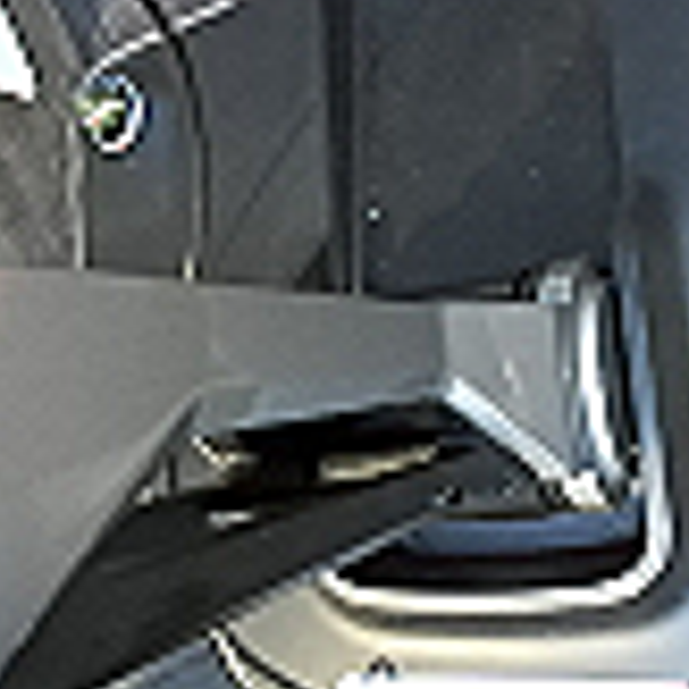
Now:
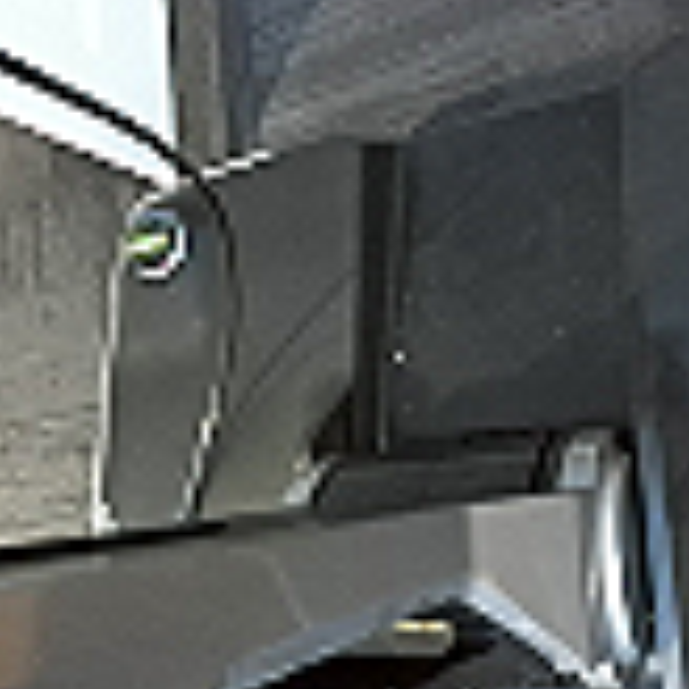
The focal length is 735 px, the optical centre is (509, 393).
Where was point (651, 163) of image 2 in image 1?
out of view
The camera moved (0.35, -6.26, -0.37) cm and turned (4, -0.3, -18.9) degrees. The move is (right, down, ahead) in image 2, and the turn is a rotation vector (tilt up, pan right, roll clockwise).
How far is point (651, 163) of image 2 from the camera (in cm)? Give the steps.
Same point in image 1: out of view, so can't triangulate
Depth ≈ 43.7 cm
